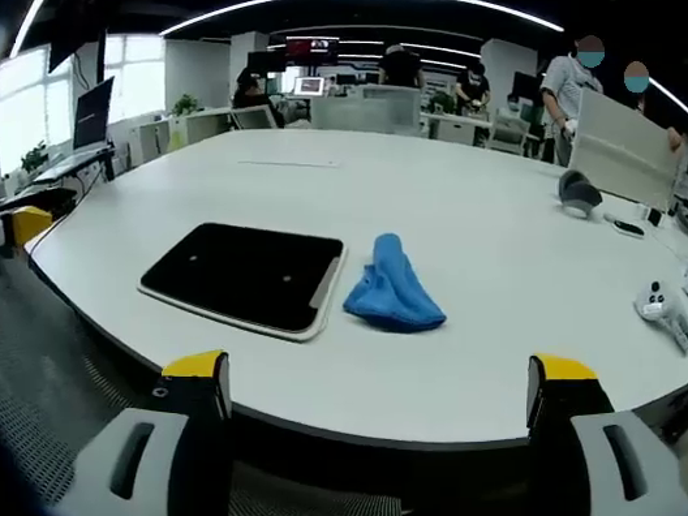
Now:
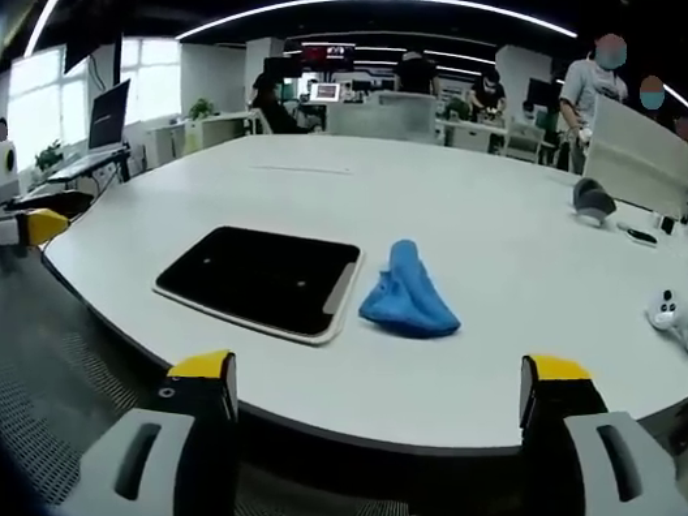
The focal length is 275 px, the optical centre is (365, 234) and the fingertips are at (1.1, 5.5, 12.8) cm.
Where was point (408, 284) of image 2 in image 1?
[392, 278]
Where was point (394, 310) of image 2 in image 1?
[378, 305]
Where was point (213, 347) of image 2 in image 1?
[204, 347]
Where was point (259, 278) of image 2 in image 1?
[244, 274]
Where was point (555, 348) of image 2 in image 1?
[550, 343]
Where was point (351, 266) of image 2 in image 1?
[335, 260]
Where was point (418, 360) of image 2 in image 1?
[404, 355]
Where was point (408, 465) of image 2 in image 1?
[403, 461]
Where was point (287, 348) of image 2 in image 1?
[272, 345]
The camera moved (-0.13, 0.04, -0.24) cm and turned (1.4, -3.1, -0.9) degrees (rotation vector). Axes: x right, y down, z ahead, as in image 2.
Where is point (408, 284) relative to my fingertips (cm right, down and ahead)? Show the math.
Same point in image 1: (392, 278)
Lens distortion: small
Without the rotation = (392, 278) rotated by (-1.4, 3.1, 0.9) degrees = (407, 286)
Parallax in y = 286 - 284 = 2 px, too small to triangulate
Estimated depth ≈ 25.8 cm
Right of the camera = (x - centre x) * depth / focal length = (408 - 365) * 25.8 / 275 = 4.0 cm
Down from the camera = (y - centre y) * depth / focal length = (284 - 234) * 25.8 / 275 = 4.7 cm
Offset = (right, down, depth) - fingertips = (4.0, 4.7, 25.8) - (1.1, 5.5, 12.8) = (2.9, -0.8, 13.0) cm
Is that point where the fingertips would close? no
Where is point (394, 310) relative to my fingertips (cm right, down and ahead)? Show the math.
Same point in image 1: (378, 305)
Lens distortion: small
Without the rotation = (378, 305) rotated by (-1.4, 3.1, 0.9) degrees = (392, 313)
Parallax in y = 313 - 310 = 3 px, too small to triangulate
Estimated depth ≈ 23.4 cm
Right of the camera ≈ 2.6 cm
Down from the camera ≈ 6.7 cm
Offset = (right, down, depth) - fingertips = (2.6, 6.7, 23.4) - (1.1, 5.5, 12.8) = (1.5, 1.2, 10.6) cm
Is that point where the fingertips would close? no
